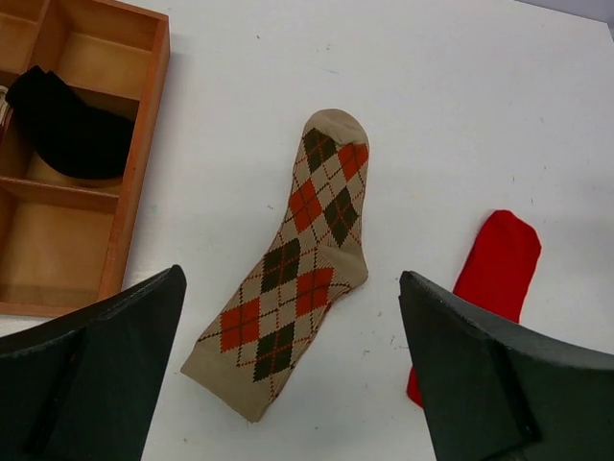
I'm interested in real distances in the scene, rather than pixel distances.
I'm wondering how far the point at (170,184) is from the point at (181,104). Estimated: 8.4 cm.
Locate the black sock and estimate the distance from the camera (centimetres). (67,126), 28.5 cm
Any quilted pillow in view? no
